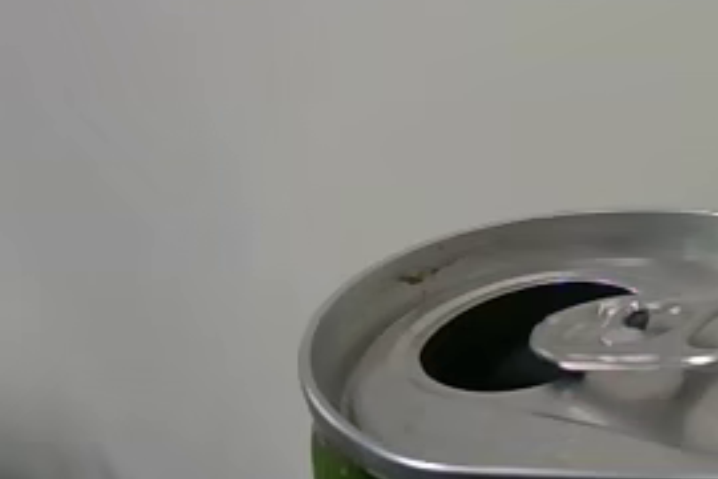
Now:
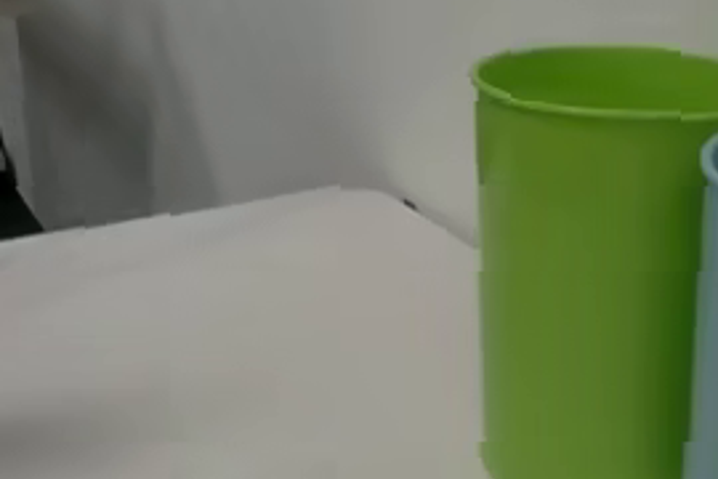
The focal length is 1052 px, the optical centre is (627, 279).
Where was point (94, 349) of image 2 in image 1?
out of view
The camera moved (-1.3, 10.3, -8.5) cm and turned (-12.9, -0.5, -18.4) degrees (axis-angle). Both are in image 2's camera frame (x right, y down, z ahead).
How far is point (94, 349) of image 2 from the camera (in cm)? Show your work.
In image 1: out of view, so can't triangulate
Estimated depth ≈ 68.6 cm
